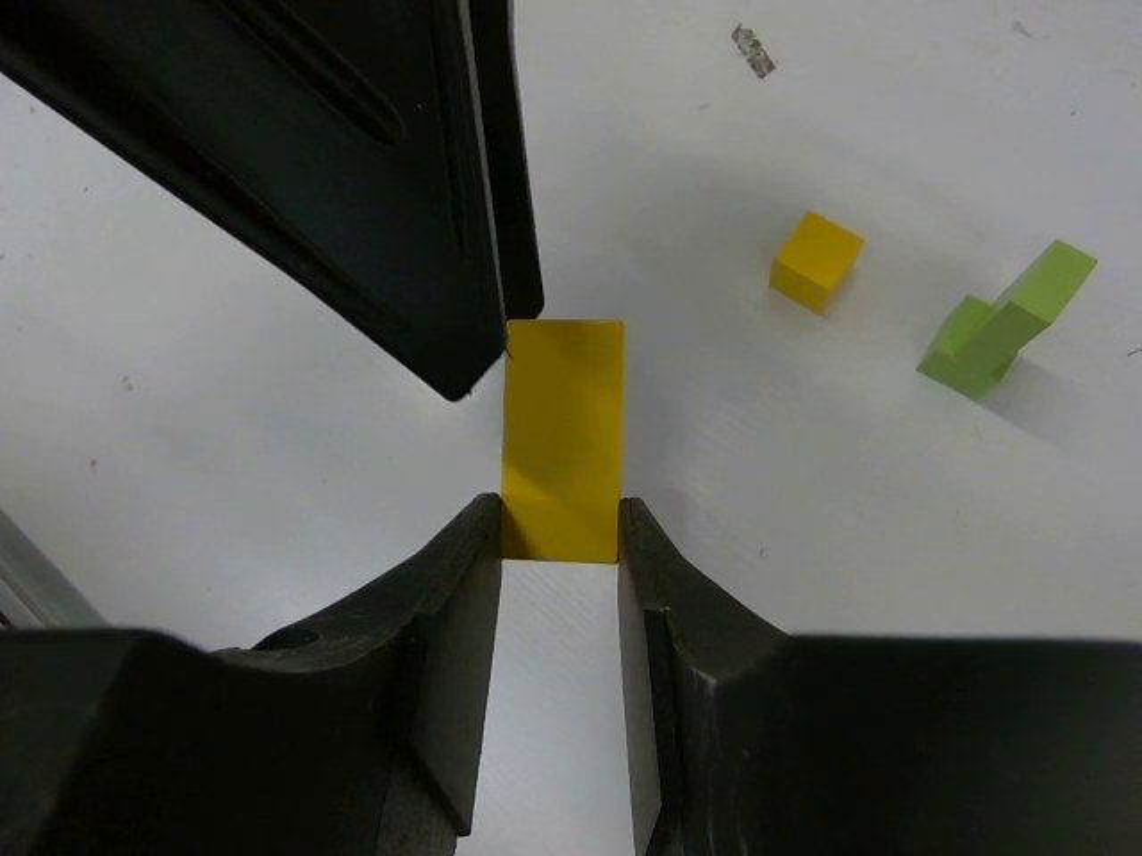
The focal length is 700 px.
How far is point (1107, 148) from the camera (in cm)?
28.4
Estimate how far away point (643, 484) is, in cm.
28.3
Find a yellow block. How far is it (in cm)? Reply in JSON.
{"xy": [564, 428], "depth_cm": 14.3}
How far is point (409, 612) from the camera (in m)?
0.085
